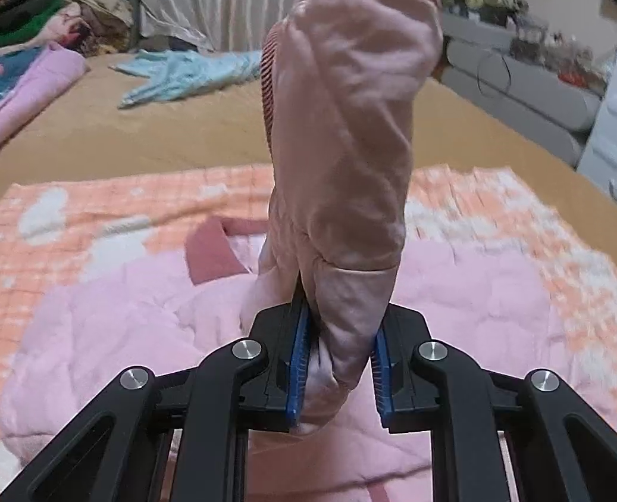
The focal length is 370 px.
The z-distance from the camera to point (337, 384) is 90 mm.
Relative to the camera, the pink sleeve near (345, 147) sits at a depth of 69 mm.
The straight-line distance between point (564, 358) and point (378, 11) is 358 mm.
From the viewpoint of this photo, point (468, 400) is 64 mm away.
